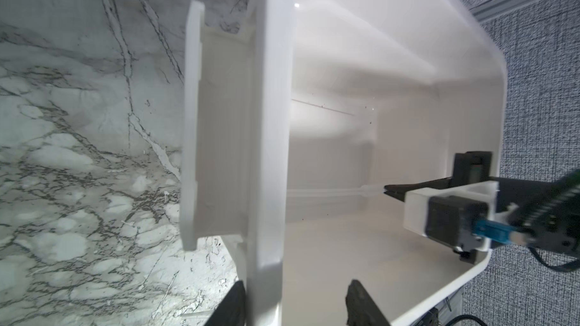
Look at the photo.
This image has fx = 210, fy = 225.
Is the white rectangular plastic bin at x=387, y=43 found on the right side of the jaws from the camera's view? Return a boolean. true
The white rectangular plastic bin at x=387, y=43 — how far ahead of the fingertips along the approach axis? It's 16.9 centimetres.
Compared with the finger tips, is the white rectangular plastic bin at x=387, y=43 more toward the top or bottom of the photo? The white rectangular plastic bin at x=387, y=43 is closer to the top edge than the finger tips.
